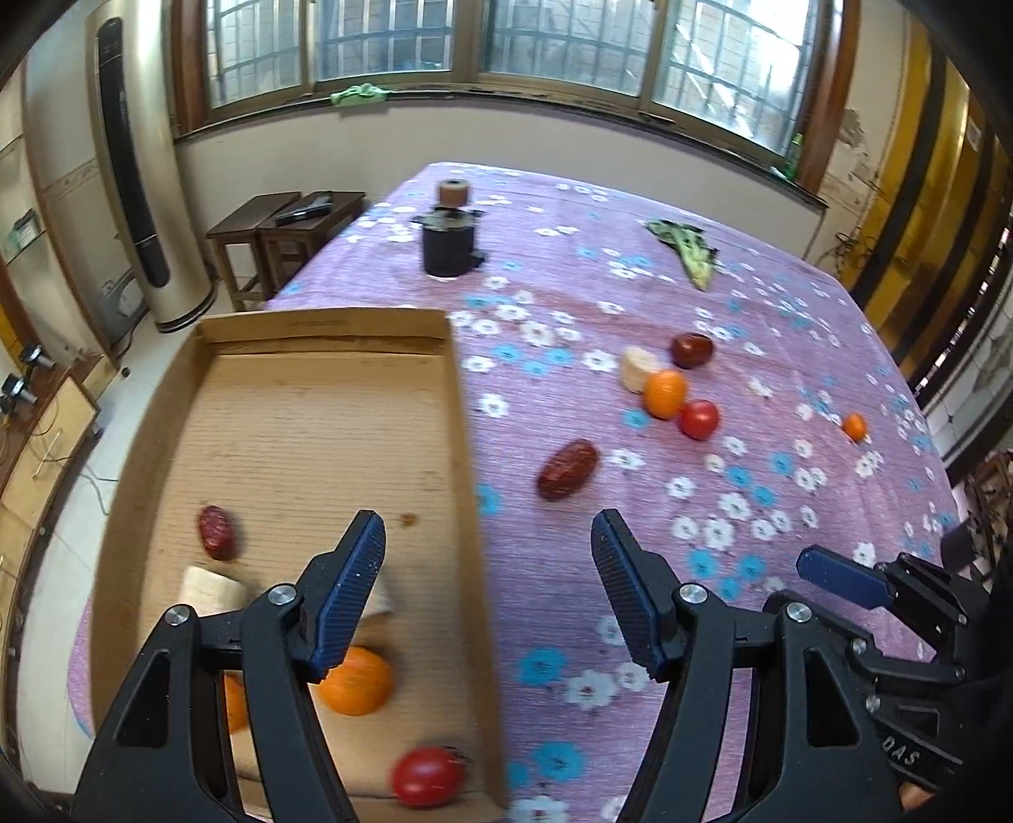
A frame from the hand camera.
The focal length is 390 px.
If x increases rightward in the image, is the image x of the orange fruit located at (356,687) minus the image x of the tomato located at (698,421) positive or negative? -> Negative.
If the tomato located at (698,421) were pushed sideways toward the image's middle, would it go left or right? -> Left.
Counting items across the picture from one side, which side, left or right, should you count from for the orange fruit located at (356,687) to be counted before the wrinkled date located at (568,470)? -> Left.
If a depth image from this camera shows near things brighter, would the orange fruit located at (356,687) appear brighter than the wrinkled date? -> Yes.
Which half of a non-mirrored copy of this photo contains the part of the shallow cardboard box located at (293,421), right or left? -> Left.
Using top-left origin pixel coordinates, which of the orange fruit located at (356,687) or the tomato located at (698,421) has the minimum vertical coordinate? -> The tomato.
